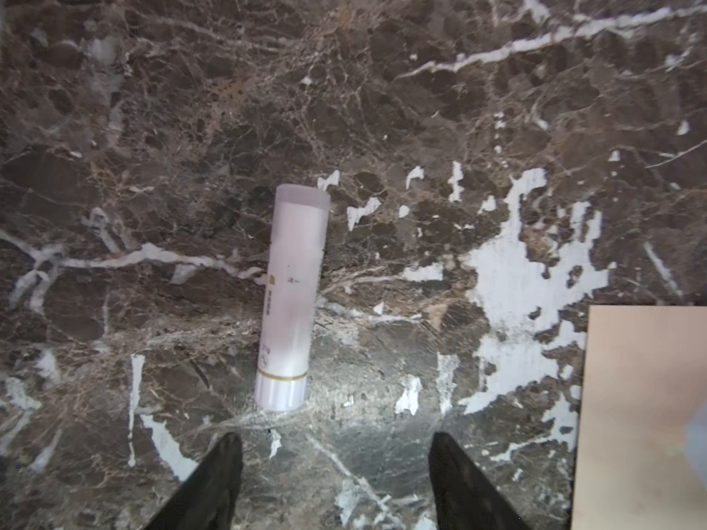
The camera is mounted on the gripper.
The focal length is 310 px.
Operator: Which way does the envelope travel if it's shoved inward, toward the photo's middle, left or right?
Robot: left
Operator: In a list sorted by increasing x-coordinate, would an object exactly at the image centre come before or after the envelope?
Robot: before
